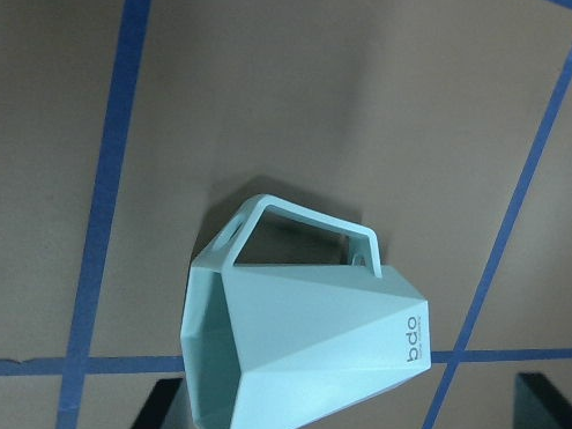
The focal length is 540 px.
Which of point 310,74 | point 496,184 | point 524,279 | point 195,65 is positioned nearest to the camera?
point 195,65

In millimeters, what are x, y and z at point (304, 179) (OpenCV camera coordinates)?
(10, -18, 273)

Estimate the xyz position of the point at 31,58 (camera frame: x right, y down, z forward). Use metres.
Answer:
(-0.099, -0.061, 0.209)

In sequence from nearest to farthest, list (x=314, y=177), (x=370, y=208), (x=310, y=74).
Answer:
(x=310, y=74), (x=314, y=177), (x=370, y=208)

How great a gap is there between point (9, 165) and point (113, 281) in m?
0.070

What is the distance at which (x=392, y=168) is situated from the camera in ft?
0.951

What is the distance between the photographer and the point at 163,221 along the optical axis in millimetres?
255

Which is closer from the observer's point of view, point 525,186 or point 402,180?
point 402,180

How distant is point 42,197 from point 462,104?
0.709 feet

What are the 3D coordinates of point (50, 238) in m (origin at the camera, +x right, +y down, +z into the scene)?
(-0.103, 0.011, 0.239)

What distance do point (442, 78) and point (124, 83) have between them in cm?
16.1

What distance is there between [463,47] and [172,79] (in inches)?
6.00

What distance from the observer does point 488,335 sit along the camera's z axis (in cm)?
37.5

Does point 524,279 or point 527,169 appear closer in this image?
point 527,169

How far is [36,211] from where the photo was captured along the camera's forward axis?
233 mm

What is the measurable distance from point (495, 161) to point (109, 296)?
0.227 metres

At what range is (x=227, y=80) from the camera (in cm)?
23.9

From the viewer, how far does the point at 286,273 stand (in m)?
0.243

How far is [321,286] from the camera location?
0.245 metres

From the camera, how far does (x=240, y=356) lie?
209mm

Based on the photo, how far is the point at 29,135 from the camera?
0.220 metres

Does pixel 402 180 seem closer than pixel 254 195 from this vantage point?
No

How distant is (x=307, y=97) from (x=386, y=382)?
140mm
